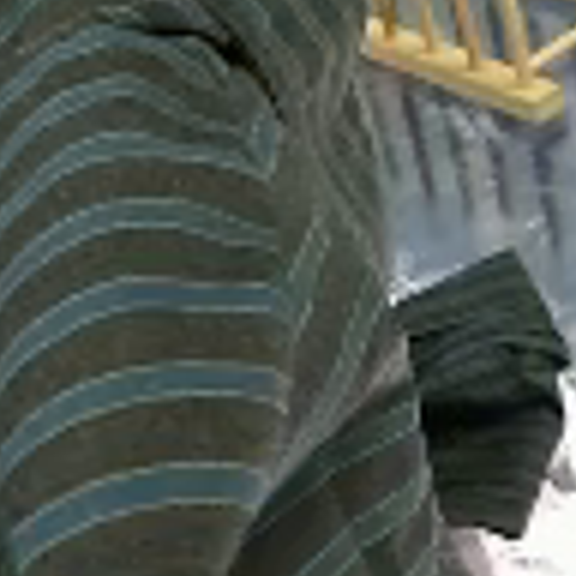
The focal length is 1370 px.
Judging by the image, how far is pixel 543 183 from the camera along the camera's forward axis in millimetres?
744

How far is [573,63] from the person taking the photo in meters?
0.829

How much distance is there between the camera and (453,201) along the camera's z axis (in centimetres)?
75.9

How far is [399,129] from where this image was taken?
82.9cm

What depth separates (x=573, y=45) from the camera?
0.841 m

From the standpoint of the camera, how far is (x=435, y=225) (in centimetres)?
74.2

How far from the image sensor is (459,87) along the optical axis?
84.4 cm

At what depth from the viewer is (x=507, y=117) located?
807mm

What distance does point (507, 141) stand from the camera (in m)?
0.787
